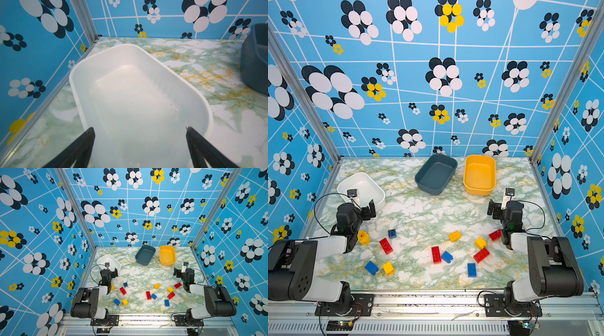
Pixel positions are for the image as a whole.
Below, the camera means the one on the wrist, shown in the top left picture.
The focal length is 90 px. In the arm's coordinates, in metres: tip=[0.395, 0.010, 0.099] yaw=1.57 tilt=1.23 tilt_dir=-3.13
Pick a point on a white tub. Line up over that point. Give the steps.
White tub: at (130, 94)
Spot straight below the gripper: (140, 149)
Error right in the image ≈ -0.022 m
Error up in the image ≈ 0.102 m
Image right, in the arm's axes = (cos(yaw), sin(yaw)) = (cos(1.57), sin(1.57)) = (0.001, 1.000)
Image up, in the arm's axes = (-sin(yaw), cos(yaw)) = (-1.000, 0.001)
Move = error right * image right + error up * image up = -0.022 * (0.001, 1.000) + 0.102 * (-1.000, 0.001) = (-0.102, -0.022) m
Goal = tip + move = (0.395, 0.010) + (-0.102, -0.022) = (0.293, -0.012) m
Distance to move = sqrt((-0.102)^2 + (-0.022)^2) = 0.104 m
Lined up to begin with (within 0.02 m)? 0.104 >= 0.02, so no
